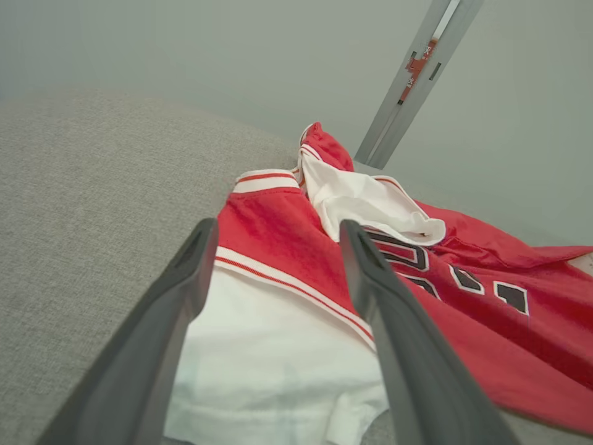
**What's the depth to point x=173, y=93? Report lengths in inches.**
26.9 in

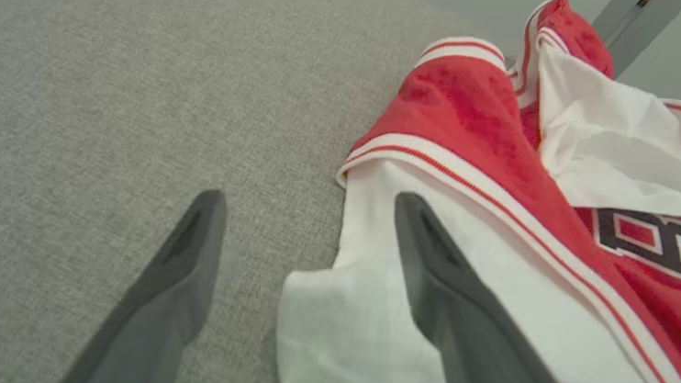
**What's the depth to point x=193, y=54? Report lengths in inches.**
8.3 in

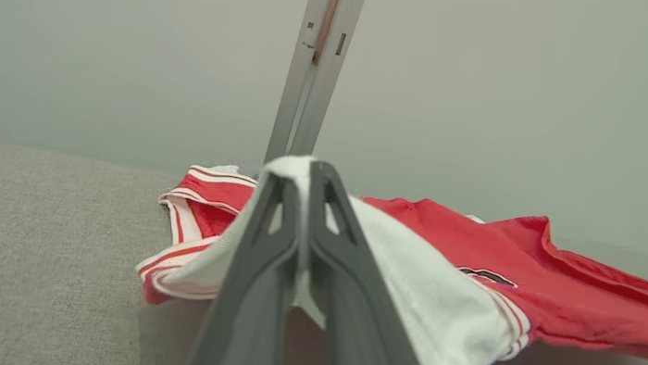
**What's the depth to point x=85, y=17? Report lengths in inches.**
23.7 in

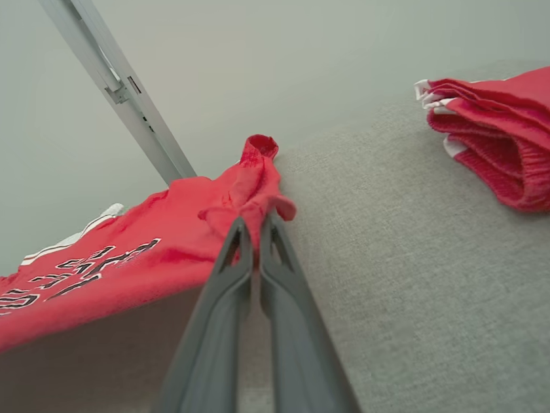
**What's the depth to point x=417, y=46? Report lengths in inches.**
25.8 in

